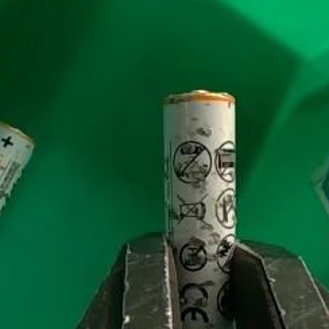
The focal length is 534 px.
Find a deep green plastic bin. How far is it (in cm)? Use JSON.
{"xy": [73, 41], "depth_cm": 17.9}
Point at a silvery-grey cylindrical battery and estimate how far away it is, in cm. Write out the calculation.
Position in the image: (201, 216)
Edges: (166, 219), (235, 219)
Apparent span = 235 - 166 = 69 px
Physical span: about 1.3 cm
Distance = focal length * physical span / apparent span = 534 * 1.3 / 69 = 10.1 cm
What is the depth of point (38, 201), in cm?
17.5
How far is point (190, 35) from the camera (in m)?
0.19
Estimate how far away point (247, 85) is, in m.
0.20
